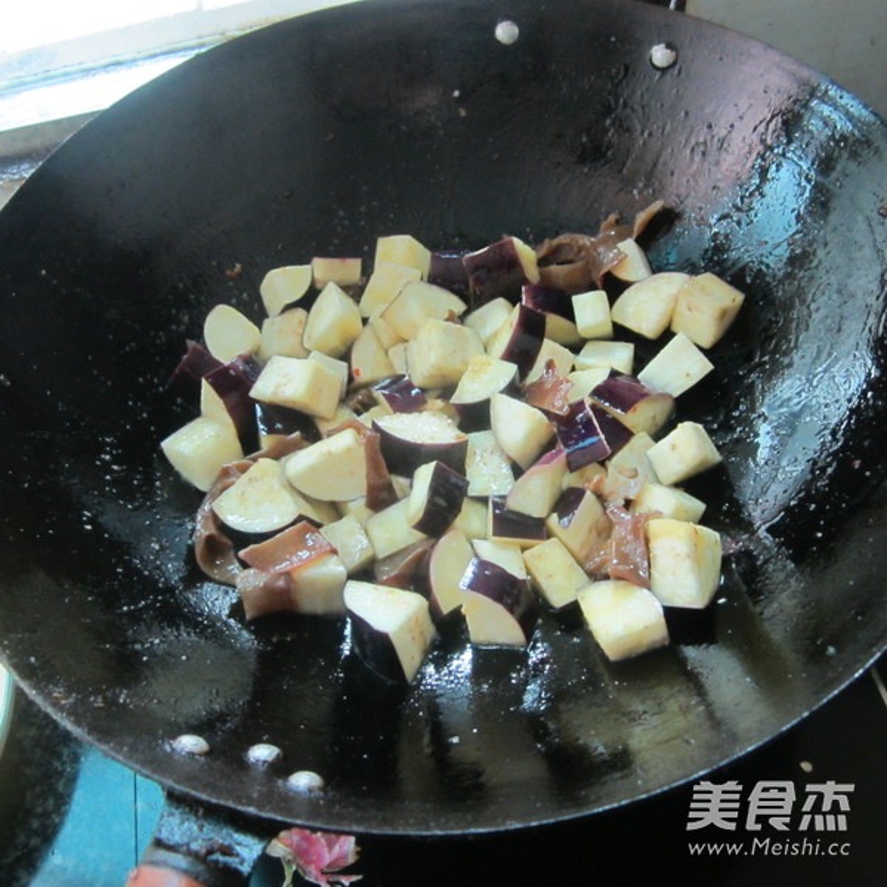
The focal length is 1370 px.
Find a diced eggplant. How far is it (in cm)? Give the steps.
Pixel: (389, 629)
Edge pixels: (354, 580), (417, 671)
Span in the image = sqrt((417 - 354)**2 + (671 - 580)**2) = 111 px
Actual span ~ 3.7 cm
Distance from the camera = focal length * actual span / span in the image = 1370 * 3.7 / 111 = 45.7 cm
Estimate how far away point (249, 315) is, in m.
0.55
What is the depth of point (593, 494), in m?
0.49
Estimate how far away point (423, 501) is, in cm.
48.1
